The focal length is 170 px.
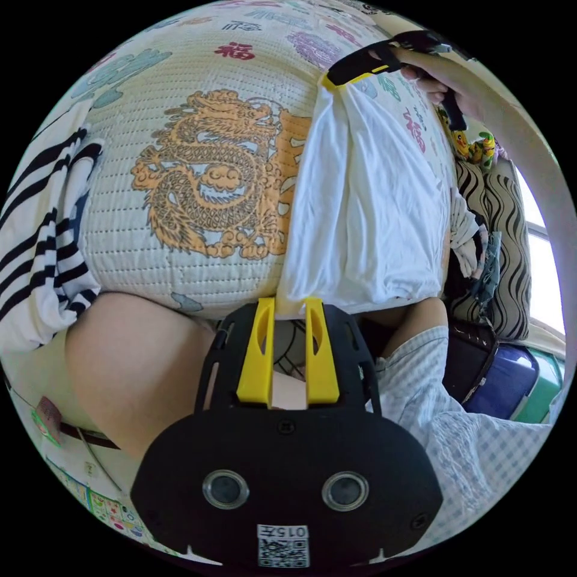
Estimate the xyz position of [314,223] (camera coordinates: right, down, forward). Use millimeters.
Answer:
(21, -65, 147)

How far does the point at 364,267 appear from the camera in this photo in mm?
183

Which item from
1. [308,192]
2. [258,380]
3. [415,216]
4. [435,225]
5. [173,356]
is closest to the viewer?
[258,380]

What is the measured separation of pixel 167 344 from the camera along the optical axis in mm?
98

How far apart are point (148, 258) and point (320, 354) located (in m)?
0.120

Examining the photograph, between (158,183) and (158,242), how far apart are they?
0.041 metres

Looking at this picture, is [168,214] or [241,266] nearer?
[168,214]

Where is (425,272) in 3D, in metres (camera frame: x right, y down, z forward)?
(0.305, -0.049, 0.310)

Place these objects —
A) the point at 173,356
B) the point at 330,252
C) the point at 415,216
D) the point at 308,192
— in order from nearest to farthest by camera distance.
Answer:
the point at 173,356
the point at 308,192
the point at 330,252
the point at 415,216

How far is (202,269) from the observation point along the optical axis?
0.360 feet

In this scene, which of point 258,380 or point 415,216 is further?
point 415,216

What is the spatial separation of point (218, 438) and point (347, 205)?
0.206 meters

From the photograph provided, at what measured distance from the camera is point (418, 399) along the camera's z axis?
25.5 cm

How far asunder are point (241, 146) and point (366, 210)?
0.459 ft

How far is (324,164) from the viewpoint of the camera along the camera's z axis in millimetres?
135

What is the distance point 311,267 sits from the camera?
15.5 cm

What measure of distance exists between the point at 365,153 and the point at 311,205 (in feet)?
0.388

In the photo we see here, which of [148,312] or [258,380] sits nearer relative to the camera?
[258,380]

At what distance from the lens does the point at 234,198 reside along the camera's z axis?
0.107m

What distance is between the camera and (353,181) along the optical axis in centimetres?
15.2

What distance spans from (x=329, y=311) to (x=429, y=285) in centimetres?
38.3

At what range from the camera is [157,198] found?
77 millimetres

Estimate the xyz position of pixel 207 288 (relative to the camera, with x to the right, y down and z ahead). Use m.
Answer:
(-0.065, -0.004, 0.121)
